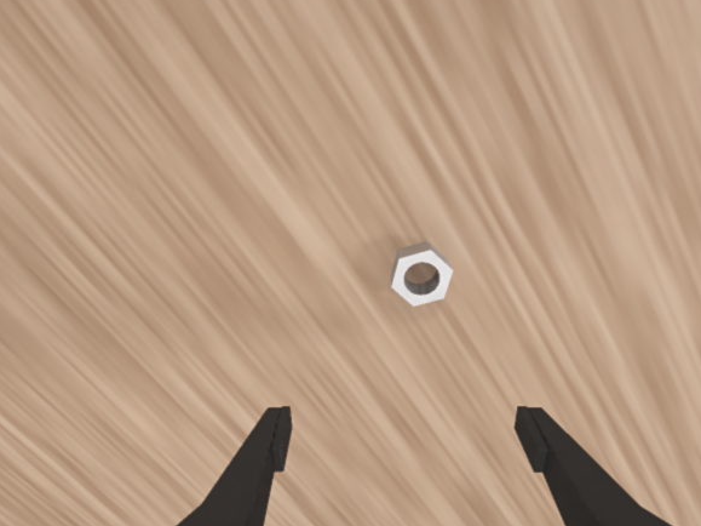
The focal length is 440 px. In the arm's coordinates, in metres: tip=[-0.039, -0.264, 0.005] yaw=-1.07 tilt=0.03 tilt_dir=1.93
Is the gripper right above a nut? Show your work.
Nut: pixel (424, 289)
Going straight down, the gripper lands at: (395, 344)
Error right in the image ≈ 0.008 m
Error up in the image ≈ 0.023 m
Image right, in the arm's axes = (cos(yaw), sin(yaw)) = (cos(-1.07), sin(-1.07)) = (0.480, -0.877)
Image up, in the arm's axes = (-sin(yaw), cos(yaw)) = (0.877, 0.480)
Move = error right × image right + error up × image up = 0.008 × (0.480, -0.877) + 0.023 × (0.877, 0.480) = (0.024, 0.004) m
Target = tip + move = (-0.039, -0.264) + (0.024, 0.004) = (-0.015, -0.260) m
Length of the move = √(0.024² + 0.004²) = 0.024 m
Lined up (within 0.02 m)? 0.024 ≥ 0.02, so no
